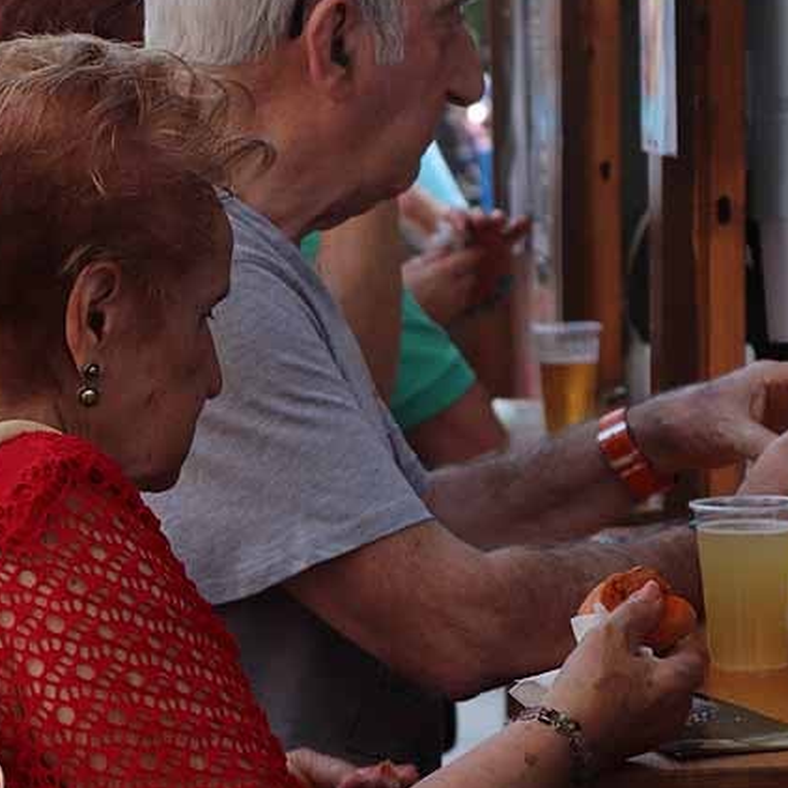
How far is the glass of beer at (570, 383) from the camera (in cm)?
435.5
